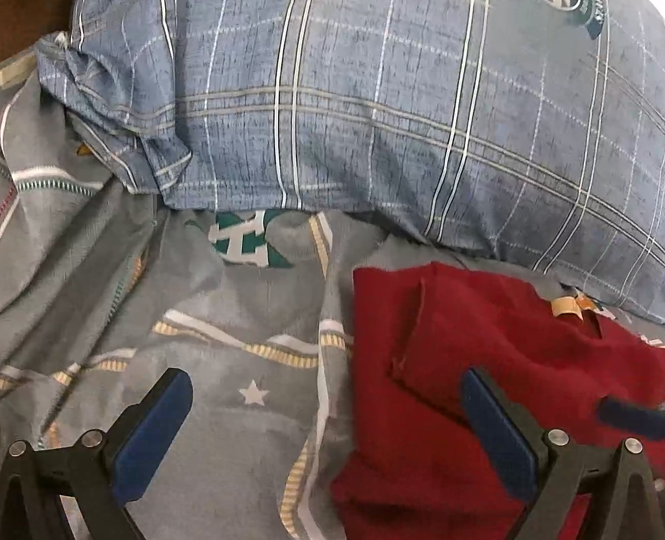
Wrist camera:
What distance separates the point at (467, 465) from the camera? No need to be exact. 12 centimeters
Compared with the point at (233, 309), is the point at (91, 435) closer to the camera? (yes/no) Yes
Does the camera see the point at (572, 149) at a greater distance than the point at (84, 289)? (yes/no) Yes
